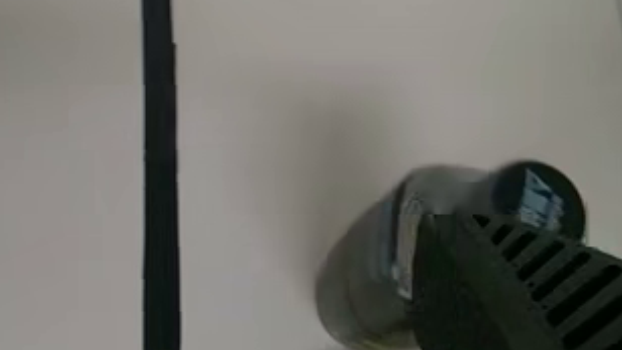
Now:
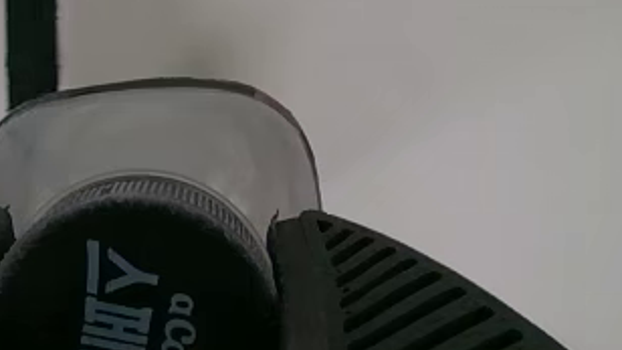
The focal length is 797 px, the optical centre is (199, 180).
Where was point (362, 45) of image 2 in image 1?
[364, 158]
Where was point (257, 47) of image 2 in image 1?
[301, 156]
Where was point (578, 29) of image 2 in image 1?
[486, 155]
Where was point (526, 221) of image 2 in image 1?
hidden
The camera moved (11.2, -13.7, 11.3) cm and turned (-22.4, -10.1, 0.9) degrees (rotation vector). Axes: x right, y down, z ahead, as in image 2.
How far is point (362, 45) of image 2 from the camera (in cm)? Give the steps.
Match in image 1: (364, 158)
Lens distortion: small
With the camera's turn undone = (364, 158) rotated by (22.4, 10.1, -0.9) degrees = (541, -191)
Shift in y = -191 - 45 = -236 px
Pixels from centre = -191 - 180 = -371 px
Depth = (focal length * move down - pixels from centre * move ahead) / shift = (797 * (-13.7) - (-371) * 11.3) / (-236) = (-10918.9 - (-4192.3)) / (-236) = -6726.6 / (-236) = 28.5 cm
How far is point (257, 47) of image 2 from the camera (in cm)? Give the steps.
Match in image 1: (301, 156)
Lens distortion: small
With the camera's turn undone = (301, 156) rotated by (22.4, 10.1, -0.9) degrees = (465, -189)
Shift in y = -189 - 47 = -236 px
Pixels from centre = -189 - 180 = -369 px
Depth = (focal length * move down - pixels from centre * move ahead) / shift = (797 * (-13.7) - (-369) * 11.3) / (-236) = (-10918.9 - (-4169.7)) / (-236) = -6749.2 / (-236) = 28.6 cm
